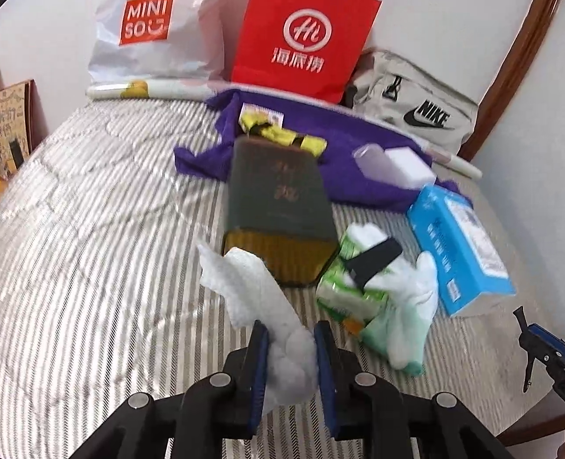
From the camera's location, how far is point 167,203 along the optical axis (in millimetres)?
245

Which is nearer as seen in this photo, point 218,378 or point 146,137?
point 218,378

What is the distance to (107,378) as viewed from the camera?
128 mm

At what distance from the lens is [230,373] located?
74 mm

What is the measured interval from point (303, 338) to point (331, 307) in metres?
0.100

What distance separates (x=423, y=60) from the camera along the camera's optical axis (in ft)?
1.741

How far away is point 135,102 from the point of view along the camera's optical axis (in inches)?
14.60

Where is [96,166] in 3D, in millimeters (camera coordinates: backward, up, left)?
(-254, 80, 217)

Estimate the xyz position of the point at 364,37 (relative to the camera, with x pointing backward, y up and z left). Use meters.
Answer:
(-0.400, 0.374, -0.150)

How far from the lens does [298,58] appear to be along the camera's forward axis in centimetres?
43.2

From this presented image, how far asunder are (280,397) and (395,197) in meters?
0.277

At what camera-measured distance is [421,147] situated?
1.644ft

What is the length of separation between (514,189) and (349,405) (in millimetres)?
818

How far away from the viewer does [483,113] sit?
1.978 feet

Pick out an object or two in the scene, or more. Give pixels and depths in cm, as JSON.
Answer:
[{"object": "blue box", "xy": [457, 245], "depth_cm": 24.0}, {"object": "purple towel", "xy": [339, 161], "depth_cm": 37.0}, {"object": "dark thick book", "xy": [279, 206], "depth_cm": 18.3}, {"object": "green tissue pack", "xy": [346, 285], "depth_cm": 19.8}, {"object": "white fluffy cloth", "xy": [251, 288], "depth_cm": 13.6}, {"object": "striped bed", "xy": [76, 285], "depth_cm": 16.3}]

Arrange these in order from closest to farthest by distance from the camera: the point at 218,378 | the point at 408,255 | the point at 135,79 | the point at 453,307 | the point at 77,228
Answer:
1. the point at 218,378
2. the point at 77,228
3. the point at 453,307
4. the point at 408,255
5. the point at 135,79

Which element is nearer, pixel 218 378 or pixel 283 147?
pixel 218 378

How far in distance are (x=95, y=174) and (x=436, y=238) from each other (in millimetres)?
397
